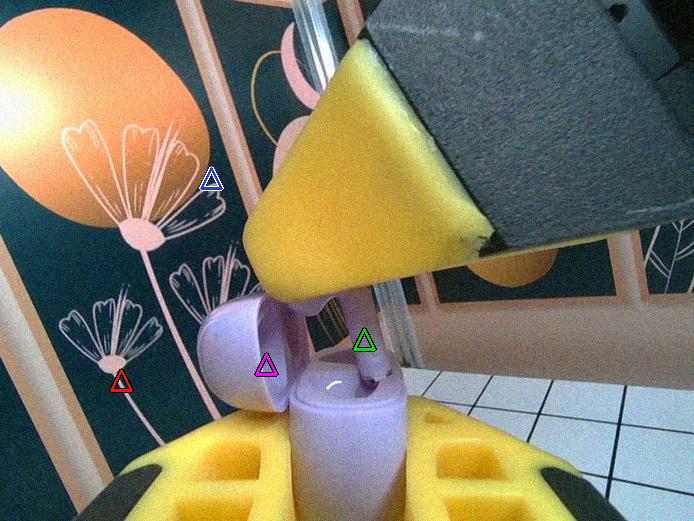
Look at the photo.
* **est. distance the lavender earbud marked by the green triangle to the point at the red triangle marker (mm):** 521
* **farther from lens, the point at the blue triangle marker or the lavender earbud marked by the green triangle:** point at the blue triangle marker
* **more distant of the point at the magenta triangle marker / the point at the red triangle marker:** point at the red triangle marker
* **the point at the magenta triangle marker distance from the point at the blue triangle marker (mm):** 597
